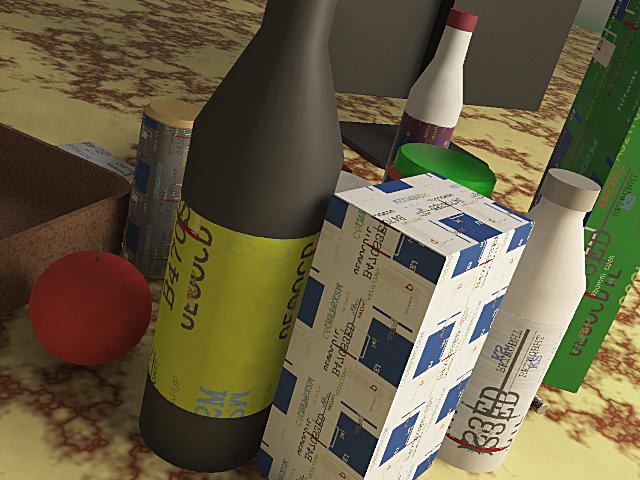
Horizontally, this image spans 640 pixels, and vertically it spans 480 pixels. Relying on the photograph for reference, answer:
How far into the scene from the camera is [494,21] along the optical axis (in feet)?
3.358

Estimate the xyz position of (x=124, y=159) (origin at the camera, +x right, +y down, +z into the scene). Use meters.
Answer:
(-0.210, -0.087, 0.759)

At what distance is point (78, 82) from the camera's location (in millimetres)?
954

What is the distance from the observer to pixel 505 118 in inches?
57.07

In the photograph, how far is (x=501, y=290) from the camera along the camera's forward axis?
383mm

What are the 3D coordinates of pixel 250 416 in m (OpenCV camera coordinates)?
(-0.038, 0.097, 0.386)

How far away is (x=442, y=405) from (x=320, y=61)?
204 mm

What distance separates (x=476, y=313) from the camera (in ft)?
1.207

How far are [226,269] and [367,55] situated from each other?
0.658m

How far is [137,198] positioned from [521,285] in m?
0.291

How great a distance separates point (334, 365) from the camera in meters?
0.352

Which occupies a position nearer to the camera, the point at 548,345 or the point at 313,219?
the point at 313,219

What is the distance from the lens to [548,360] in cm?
42.2

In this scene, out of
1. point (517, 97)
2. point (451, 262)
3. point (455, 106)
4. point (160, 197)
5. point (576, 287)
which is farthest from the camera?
point (517, 97)

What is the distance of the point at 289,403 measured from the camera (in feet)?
1.240

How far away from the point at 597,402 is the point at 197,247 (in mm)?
380

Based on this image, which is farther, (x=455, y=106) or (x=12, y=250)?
(x=455, y=106)
